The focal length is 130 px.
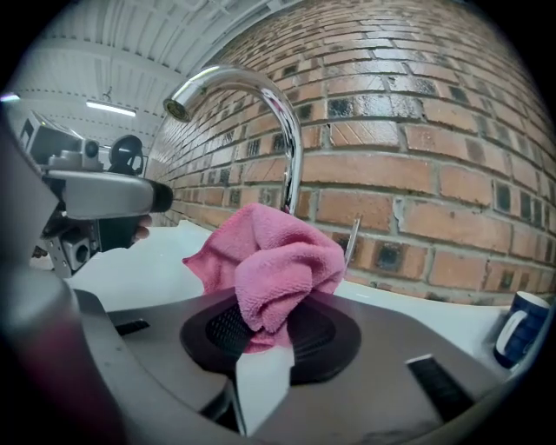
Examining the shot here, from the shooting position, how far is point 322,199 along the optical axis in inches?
8.09

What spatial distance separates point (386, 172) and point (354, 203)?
69mm

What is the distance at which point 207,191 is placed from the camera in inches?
15.90

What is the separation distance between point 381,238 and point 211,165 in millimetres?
486

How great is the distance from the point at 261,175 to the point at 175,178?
0.674m

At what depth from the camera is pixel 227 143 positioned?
353 mm

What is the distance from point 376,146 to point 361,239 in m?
0.146

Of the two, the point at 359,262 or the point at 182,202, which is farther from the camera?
the point at 182,202

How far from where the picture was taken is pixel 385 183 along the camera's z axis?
0.153 m

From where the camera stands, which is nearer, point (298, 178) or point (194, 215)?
point (298, 178)

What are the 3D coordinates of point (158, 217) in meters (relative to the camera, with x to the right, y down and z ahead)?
(-0.979, -0.030, 0.893)

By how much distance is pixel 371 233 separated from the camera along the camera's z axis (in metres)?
0.164

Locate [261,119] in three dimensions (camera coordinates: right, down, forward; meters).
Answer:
(-0.034, -0.257, 0.281)

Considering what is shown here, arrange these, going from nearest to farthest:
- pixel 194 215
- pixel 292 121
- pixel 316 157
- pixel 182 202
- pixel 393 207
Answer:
pixel 292 121 < pixel 393 207 < pixel 316 157 < pixel 194 215 < pixel 182 202

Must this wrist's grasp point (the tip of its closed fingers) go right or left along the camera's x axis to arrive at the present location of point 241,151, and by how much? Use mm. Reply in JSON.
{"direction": "left", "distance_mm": 78}

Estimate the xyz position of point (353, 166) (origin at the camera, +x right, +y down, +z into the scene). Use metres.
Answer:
(0.122, -0.086, 0.178)

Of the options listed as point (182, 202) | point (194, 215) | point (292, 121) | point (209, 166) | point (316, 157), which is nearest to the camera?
point (292, 121)

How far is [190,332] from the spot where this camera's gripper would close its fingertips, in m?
0.071

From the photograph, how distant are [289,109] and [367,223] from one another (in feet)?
0.592

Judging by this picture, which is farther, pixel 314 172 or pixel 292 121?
pixel 314 172

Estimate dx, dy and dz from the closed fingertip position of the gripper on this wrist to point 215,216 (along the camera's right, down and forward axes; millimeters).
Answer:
(-172, -66, 268)

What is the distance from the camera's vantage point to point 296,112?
0.228m

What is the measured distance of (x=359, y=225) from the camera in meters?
0.175

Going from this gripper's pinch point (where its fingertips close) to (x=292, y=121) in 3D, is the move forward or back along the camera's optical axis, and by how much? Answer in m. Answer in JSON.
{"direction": "forward", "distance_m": 0.020}

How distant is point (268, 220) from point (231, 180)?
283mm

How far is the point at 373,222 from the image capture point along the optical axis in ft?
0.533

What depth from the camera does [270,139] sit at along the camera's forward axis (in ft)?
0.865
